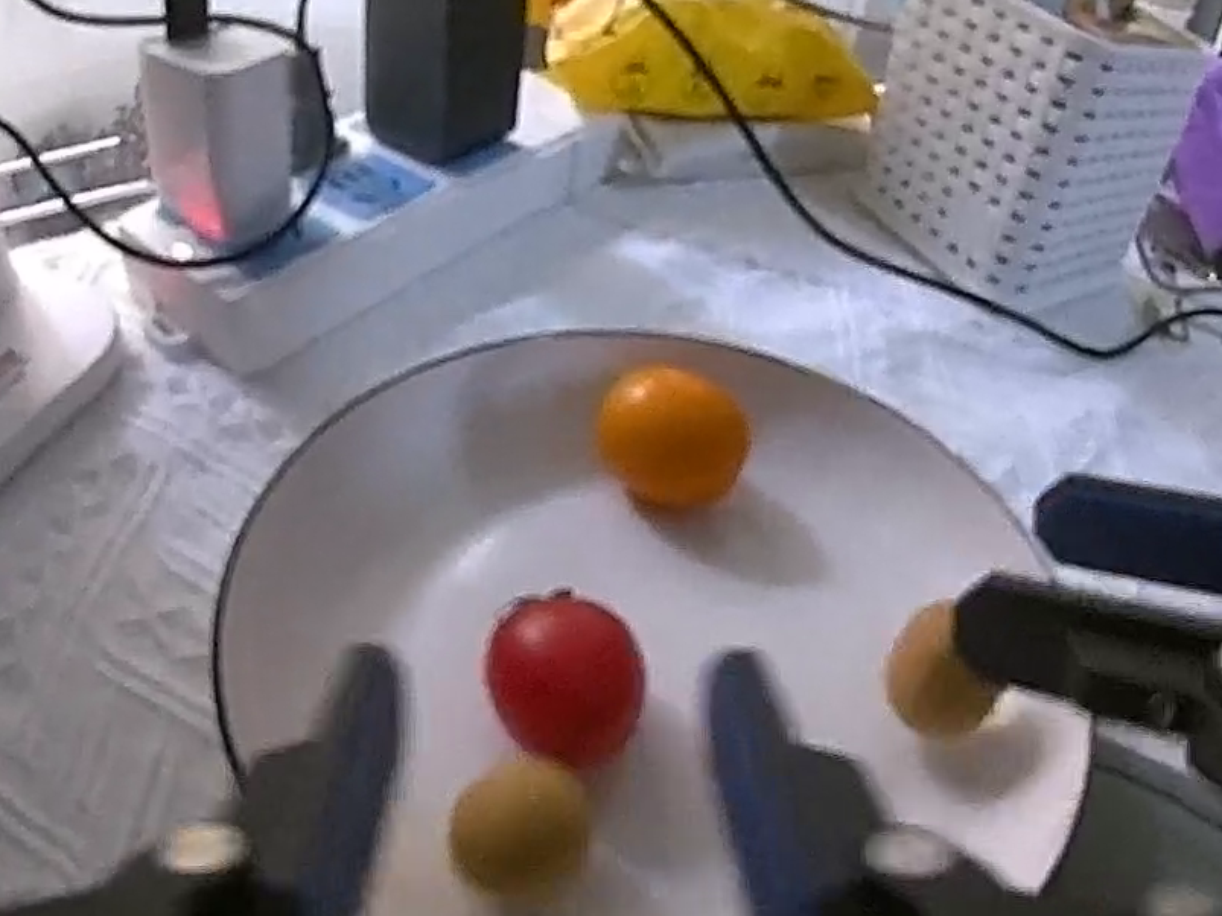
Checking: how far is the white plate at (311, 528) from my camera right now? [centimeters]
That's 19.1cm.
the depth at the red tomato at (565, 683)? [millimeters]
Approximately 160mm.
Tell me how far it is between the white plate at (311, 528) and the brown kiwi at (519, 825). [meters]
I'd say 0.080m.
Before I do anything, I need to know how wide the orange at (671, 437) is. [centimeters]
3.7cm wide.
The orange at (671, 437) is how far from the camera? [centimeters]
Looks like 21.5cm.
